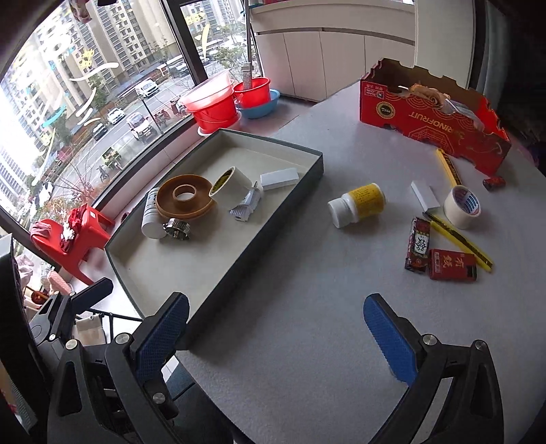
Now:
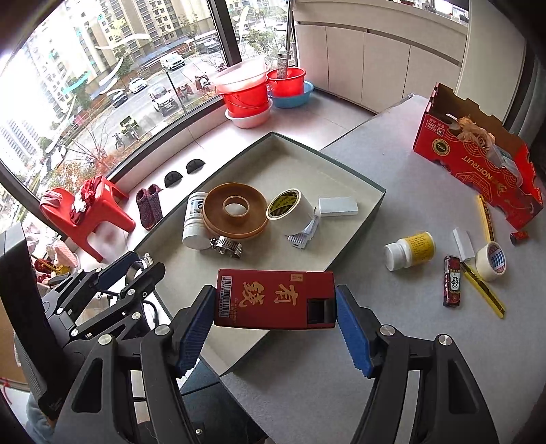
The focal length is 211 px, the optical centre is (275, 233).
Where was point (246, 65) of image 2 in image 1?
[212, 81]
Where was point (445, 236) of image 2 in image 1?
[402, 191]
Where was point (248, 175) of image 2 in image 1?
[201, 170]
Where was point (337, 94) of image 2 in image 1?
[304, 97]
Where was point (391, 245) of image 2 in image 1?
[333, 201]
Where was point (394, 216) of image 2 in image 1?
[343, 180]
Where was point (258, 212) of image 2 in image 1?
[204, 196]
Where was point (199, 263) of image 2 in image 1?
[159, 251]
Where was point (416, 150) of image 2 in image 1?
[363, 120]
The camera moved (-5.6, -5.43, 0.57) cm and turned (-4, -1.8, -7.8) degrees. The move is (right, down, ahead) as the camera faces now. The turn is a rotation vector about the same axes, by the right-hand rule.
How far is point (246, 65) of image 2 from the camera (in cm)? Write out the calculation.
Match in image 1: (212, 81)
Lens distortion: too large to triangulate
Depth ~ 89.7 cm
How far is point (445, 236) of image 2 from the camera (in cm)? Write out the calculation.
Match in image 1: (402, 191)
Lens distortion: too large to triangulate
Depth ~ 22.8 cm
